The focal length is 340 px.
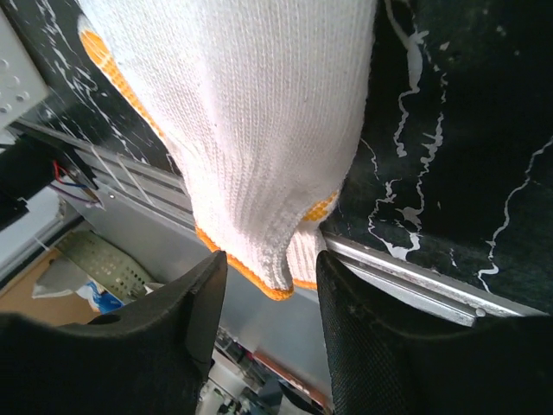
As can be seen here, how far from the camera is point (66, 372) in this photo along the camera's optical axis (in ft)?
0.14

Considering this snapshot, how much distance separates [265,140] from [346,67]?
0.123ft

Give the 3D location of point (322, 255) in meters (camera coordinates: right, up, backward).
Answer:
(0.018, -0.018, -0.135)

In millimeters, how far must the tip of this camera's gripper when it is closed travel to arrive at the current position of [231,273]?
220

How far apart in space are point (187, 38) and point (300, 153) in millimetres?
52

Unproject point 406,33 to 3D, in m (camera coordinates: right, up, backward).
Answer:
(0.033, 0.045, -0.085)

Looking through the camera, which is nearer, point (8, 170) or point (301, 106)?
point (301, 106)

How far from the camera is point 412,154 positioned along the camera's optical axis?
0.11 meters

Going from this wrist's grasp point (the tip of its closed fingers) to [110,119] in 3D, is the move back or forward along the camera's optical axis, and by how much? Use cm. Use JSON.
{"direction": "forward", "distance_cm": 9.9}

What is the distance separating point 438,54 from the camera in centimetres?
8.4

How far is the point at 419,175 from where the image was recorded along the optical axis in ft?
0.38

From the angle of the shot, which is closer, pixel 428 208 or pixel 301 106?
pixel 301 106

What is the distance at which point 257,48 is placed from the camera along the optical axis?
0.10 m

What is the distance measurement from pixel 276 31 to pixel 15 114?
27.0 cm

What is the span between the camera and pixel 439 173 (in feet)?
0.36

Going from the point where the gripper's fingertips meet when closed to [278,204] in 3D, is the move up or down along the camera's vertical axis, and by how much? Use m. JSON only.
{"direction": "up", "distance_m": 0.022}

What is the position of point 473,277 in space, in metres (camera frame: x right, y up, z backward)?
(0.081, -0.027, -0.138)

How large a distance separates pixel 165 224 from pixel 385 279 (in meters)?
0.26

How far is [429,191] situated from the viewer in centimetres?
11.9

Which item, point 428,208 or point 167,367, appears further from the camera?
point 428,208

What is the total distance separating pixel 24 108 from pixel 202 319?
26.7cm

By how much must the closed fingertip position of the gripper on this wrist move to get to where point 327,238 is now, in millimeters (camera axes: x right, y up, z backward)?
(30, 5, -36)

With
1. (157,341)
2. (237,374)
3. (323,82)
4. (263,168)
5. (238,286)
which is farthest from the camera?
(237,374)

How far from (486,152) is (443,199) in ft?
0.08

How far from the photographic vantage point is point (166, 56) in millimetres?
121

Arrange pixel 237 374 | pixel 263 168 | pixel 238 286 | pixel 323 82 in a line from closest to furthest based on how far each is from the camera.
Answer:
pixel 323 82 → pixel 263 168 → pixel 238 286 → pixel 237 374

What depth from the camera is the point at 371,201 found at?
14.1 centimetres
